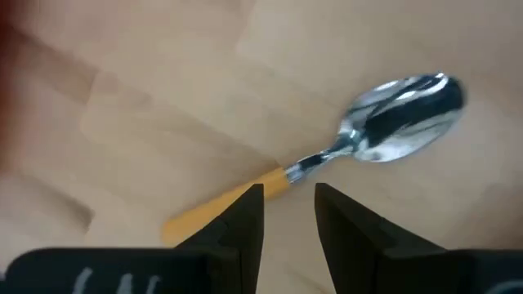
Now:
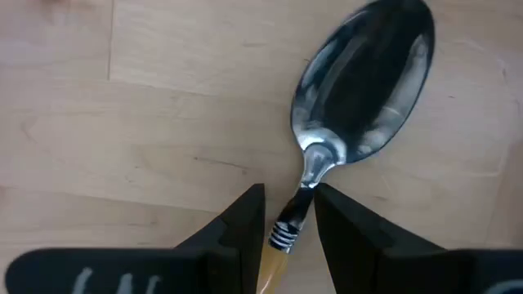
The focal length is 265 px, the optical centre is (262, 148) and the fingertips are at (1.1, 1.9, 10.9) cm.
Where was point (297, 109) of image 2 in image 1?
[354, 114]
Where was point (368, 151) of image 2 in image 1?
[381, 157]
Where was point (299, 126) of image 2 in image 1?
[348, 121]
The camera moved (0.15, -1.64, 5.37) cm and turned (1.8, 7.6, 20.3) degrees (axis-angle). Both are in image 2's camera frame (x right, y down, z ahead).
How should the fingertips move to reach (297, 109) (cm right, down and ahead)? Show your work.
Same point in image 1: (354, 114)
Lens distortion: small
Corrected for the turn = (354, 114) rotated by (-1.8, -7.6, -20.3) degrees = (301, 101)
Shift in y = 101 - 109 = -8 px, too small to triangulate
Estimated depth ~ 9.4 cm
Right of the camera = (x - centre x) * depth / focal length = (297 - 262) * 9.4 / 265 = 1.2 cm
Down from the camera = (y - centre y) * depth / focal length = (109 - 148) * 9.4 / 265 = -1.4 cm
Offset = (right, down, depth) - fingertips = (1.2, -1.4, 9.4) - (1.1, 1.9, 10.9) = (0.1, -3.3, -1.5) cm
Is that point where the fingertips would close? no
